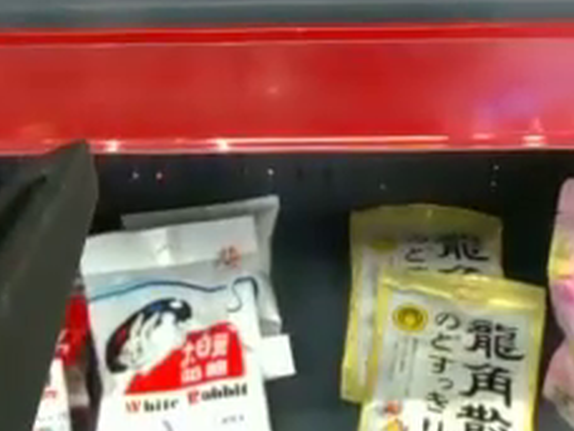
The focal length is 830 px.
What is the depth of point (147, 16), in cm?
25.7
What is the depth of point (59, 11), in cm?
25.8
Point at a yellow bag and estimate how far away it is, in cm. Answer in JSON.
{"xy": [444, 417], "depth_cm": 59.1}
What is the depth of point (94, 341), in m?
0.62
